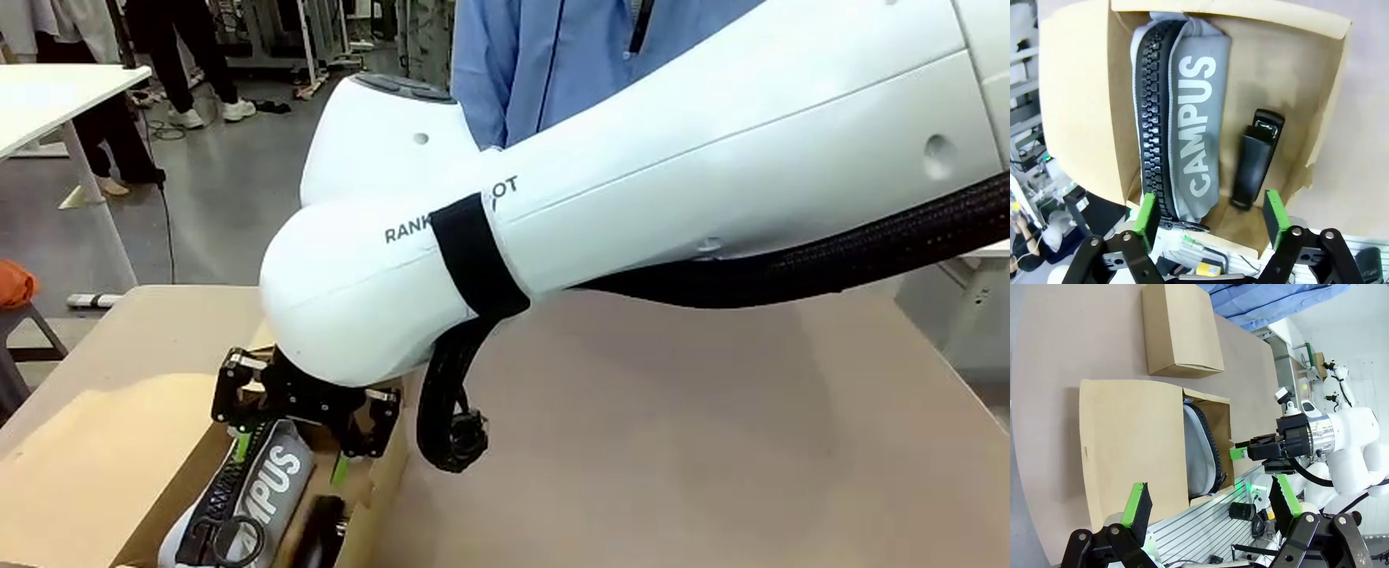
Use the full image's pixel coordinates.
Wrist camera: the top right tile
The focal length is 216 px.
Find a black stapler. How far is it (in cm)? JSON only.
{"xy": [1252, 160], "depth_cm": 21.0}
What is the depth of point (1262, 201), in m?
0.27
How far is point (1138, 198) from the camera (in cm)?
26.5
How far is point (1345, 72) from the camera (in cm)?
16.9
